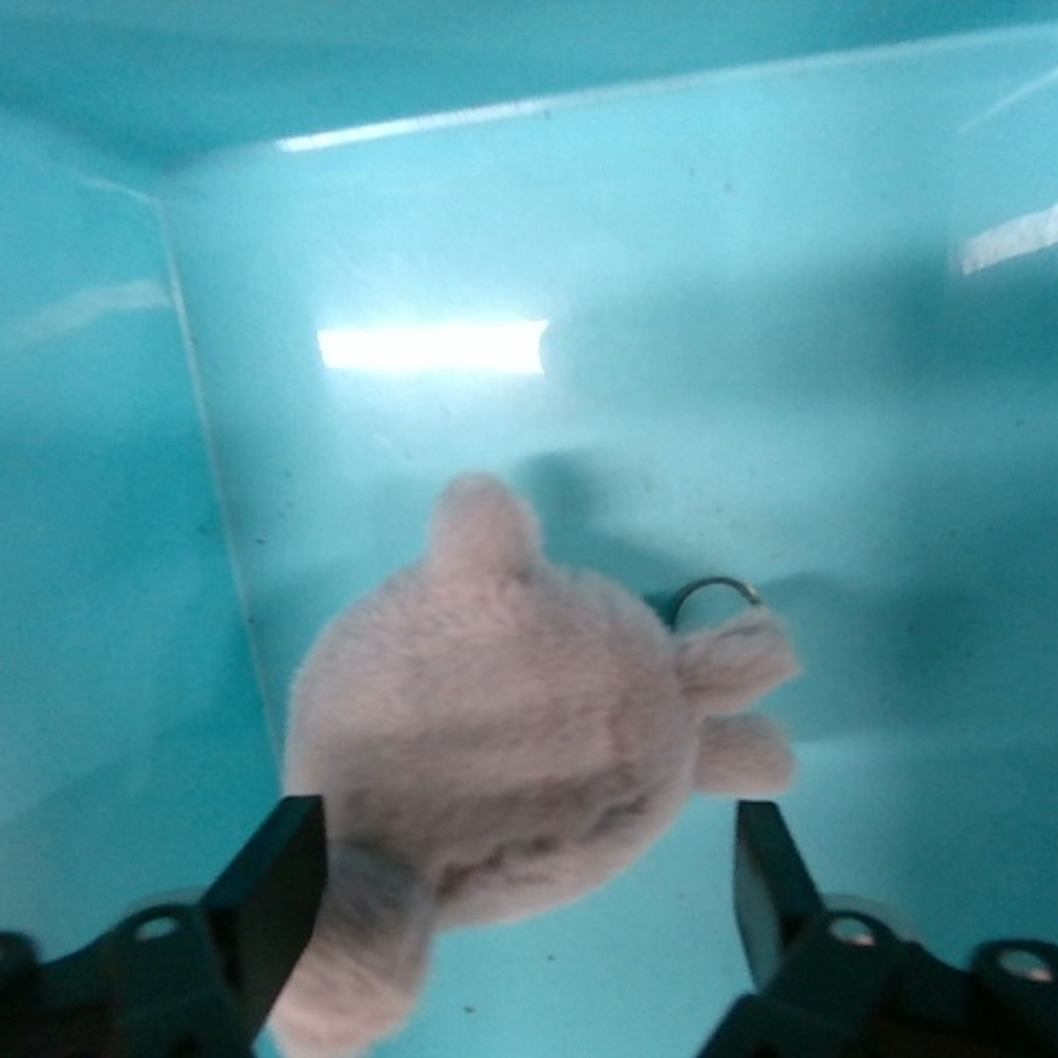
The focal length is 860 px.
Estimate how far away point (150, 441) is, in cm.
20.4
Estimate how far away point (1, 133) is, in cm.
16.5
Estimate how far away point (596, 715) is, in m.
0.157
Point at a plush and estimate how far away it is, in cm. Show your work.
Position in the image: (499, 730)
Edges: (376, 589), (569, 899)
Size in the image = sqrt((569 - 376)^2 + (899 - 589)^2) = 365 px
Actual size: about 6.8 cm
Distance from the camera = focal length * actual size / size in the image = 860 * 6.8 / 365 = 16.0 cm
